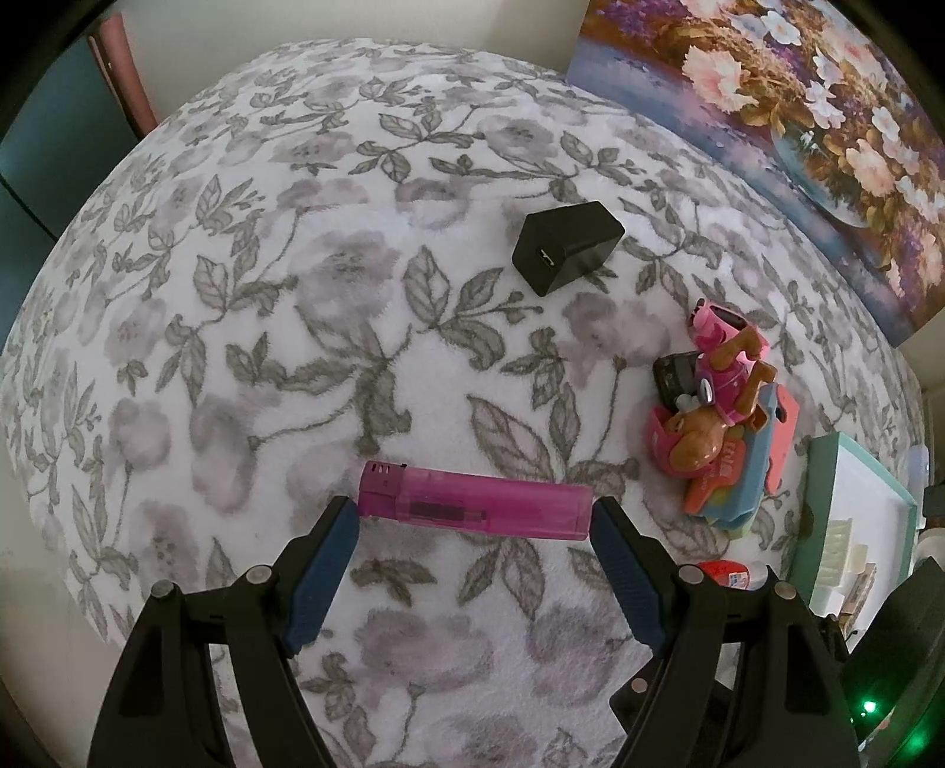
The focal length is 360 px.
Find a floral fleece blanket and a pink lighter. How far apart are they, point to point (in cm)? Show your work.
Floral fleece blanket: at (295, 295), depth ≈ 18.0 cm
Pink lighter: at (472, 500), depth ≈ 11.2 cm
Offset in the image plane ≈ 13.5 cm
Depth offset = 18.0 - 11.2 = 6.8 cm
Straight-line distance = √(offset in the image plane² + depth offset²) = √(13.5² + 6.8²) = 15.1 cm
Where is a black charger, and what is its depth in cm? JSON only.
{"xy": [563, 245], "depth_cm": 15.8}
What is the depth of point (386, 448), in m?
0.163
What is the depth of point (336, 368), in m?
0.171
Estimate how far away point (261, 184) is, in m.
0.203
